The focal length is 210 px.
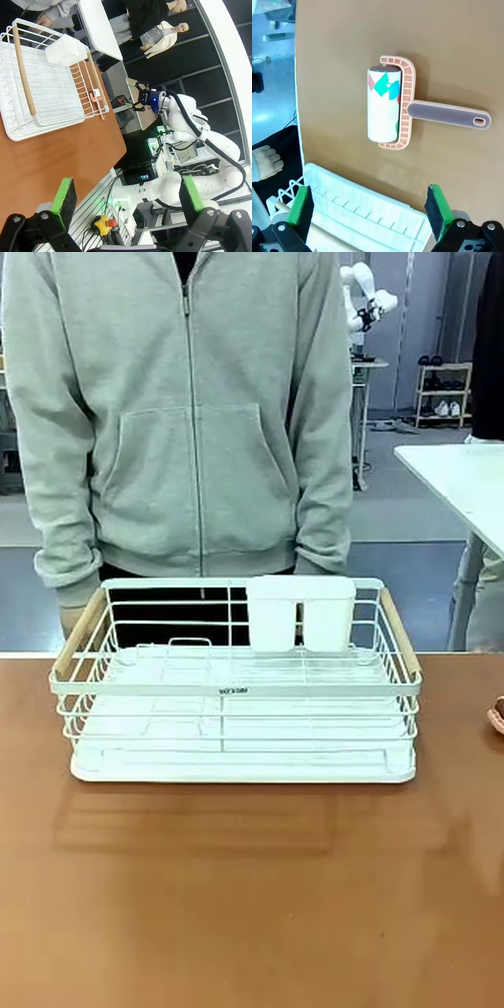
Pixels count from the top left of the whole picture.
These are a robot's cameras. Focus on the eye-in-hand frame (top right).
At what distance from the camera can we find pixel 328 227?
41.2 centimetres

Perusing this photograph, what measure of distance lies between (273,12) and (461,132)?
3.323 ft

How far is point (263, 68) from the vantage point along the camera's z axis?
136.1 centimetres

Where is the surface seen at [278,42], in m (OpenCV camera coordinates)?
(-0.662, -0.562, 1.212)

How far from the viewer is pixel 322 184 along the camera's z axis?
1.355ft

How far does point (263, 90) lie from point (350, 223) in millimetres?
1430

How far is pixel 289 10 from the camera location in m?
0.81

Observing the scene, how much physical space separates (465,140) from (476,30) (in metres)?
0.16

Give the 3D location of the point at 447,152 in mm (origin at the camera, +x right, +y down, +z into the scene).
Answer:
(108, 40, 311)

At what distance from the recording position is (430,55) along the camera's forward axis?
269 millimetres

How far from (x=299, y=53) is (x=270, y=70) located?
3.871 feet

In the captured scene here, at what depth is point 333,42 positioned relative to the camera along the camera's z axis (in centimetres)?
32.9

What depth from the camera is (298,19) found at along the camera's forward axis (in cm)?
33.9

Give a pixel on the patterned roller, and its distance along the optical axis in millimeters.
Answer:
[385, 106], 281 millimeters

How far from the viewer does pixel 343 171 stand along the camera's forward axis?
43.7cm

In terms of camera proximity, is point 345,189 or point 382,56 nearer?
point 382,56

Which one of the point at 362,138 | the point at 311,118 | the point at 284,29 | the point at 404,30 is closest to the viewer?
the point at 404,30

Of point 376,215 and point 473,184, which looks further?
point 376,215
